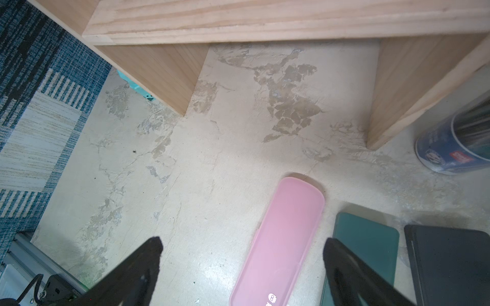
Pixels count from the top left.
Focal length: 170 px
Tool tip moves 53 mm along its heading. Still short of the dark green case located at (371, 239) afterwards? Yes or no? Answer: yes
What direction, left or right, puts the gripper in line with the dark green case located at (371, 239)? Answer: right
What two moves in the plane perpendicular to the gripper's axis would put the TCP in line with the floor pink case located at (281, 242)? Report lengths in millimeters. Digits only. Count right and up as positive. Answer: [62, -159]
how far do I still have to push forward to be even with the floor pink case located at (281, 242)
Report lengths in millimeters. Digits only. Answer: 125
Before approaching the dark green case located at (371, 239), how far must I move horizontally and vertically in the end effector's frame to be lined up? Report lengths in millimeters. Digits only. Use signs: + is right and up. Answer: [173, -114]
